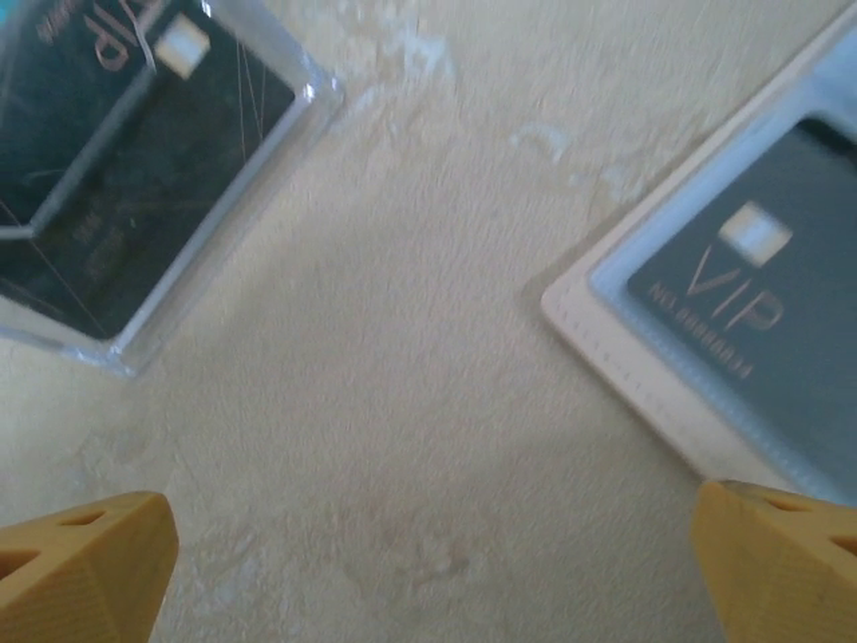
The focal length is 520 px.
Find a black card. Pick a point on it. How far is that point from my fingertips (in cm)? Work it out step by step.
Where the fingertips would meet: pixel (427, 508), depth ≈ 9.4 cm
Black card: pixel (180, 150), depth ≈ 13.3 cm
Ahead = object depth − fingertip depth = 13.3 − 9.4 = 3.9 cm
Right of the fingertips ≈ -6.3 cm
Down from the fingertips ≈ -7.7 cm
Distance = √(ahead² + right² + down²) = √(3.9² + (-6.3)² + (-7.7)²) = 10.7 cm
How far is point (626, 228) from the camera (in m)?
0.121
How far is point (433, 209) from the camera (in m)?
0.136
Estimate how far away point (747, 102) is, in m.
0.118
